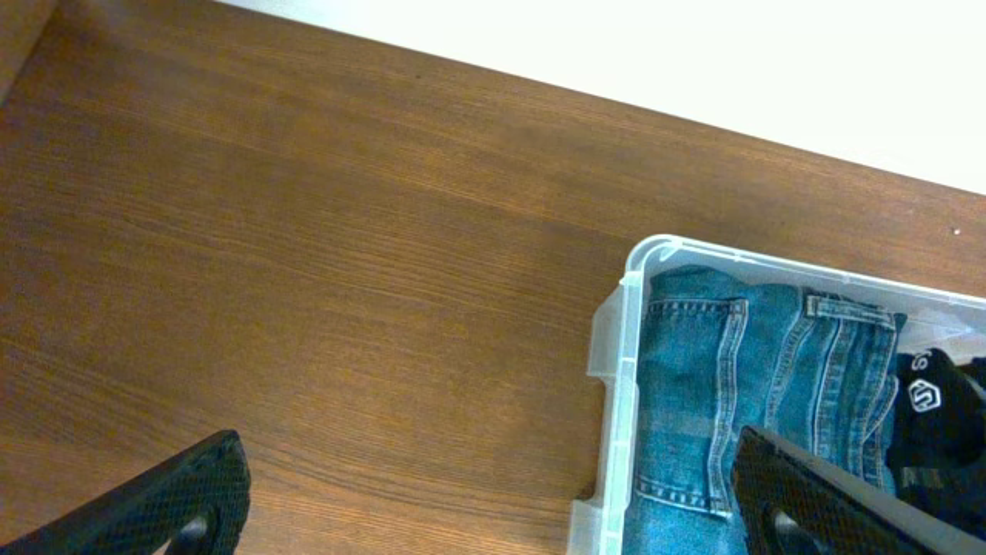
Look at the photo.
Find: distance between gripper tips and the container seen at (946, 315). No need to be exact.
Estimated at 0.42 m.

From the tips of the fingers, how far forward along the approach axis is the blue jeans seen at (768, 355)? No need to be exact.
Something like 0.21 m.

Does the end effector need a leftward or rightward shift to align with the blue jeans?
Right, I think.

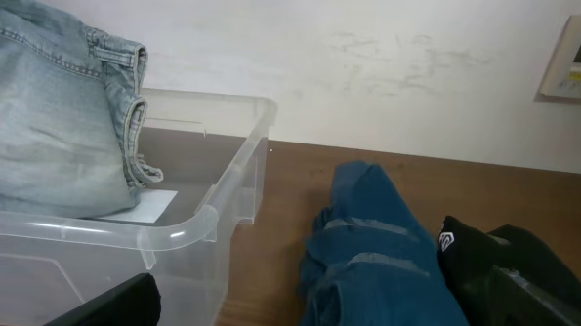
Find: distance between gripper tips and the larger black garment seen at (476, 253). No need to be exact.
Estimated at 0.27 m.

From the tips of the fingers, how far forward along the approach axis is the teal garment seen at (383, 306)? No need to be exact.
Something like 0.08 m.

Does the end effector need a leftward or rightward shift to align with the teal garment seen at (383, 306)?
Right, I think.

